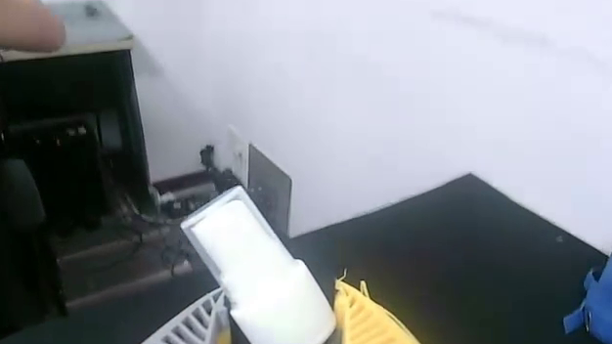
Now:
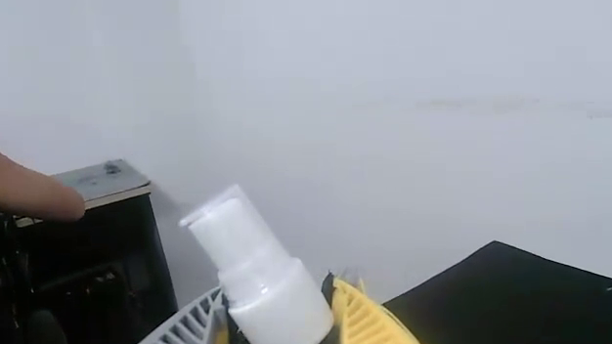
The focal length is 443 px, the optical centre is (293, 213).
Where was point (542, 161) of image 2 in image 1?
[534, 99]
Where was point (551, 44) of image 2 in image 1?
out of view
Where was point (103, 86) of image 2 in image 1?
out of view
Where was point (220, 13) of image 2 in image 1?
out of view
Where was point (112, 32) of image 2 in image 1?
out of view
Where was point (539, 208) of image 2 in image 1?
[518, 143]
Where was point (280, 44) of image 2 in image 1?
out of view
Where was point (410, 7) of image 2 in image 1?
out of view
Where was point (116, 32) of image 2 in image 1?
out of view
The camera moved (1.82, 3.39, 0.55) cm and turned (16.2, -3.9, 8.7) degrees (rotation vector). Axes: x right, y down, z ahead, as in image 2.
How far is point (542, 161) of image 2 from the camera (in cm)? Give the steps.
In image 1: (534, 99)
Lens distortion: small
Without the rotation = (534, 99) rotated by (-16.2, 3.9, -8.7) degrees = (552, 187)
Parallax in y = 187 - 161 = 26 px
Pixels from centre = 187 - 213 = -26 px
Depth = (focal length * move down - pixels from centre * move ahead) / parallax = (443 * 3.39 - (-26) * 0.55) / 26 = (1501.77 - (-14.3)) / 26 = 1516.07 / 26 = 58.3 cm
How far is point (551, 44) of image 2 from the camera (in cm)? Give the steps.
In image 1: out of view, so can't triangulate
Depth ~ 51.6 cm
